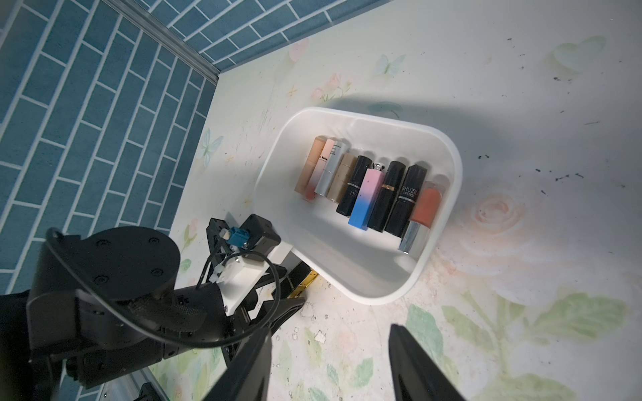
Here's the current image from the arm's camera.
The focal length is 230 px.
In a straight line, how far is the lipstick at <371, 185> from the fingertips?
about 8.1 in
Determine whether the white storage box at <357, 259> is positioned to the right of the gripper in the frame.
yes
How far past the fingertips, in the pointing direction, is the white storage box?
about 6.5 in
